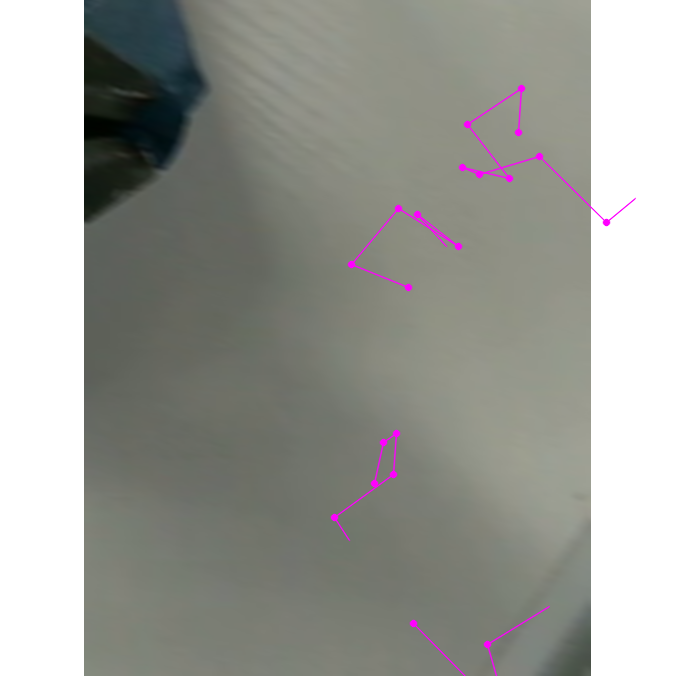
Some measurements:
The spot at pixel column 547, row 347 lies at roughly 26 centimeters from the camera.
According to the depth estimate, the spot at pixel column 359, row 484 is 26 centimeters from the camera.
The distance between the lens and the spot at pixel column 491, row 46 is 25 centimeters.
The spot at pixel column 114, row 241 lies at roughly 25 centimeters from the camera.
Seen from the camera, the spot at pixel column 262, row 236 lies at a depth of 25 centimeters.
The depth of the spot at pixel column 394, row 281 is 25 centimeters.
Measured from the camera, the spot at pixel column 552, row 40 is 25 centimeters away.
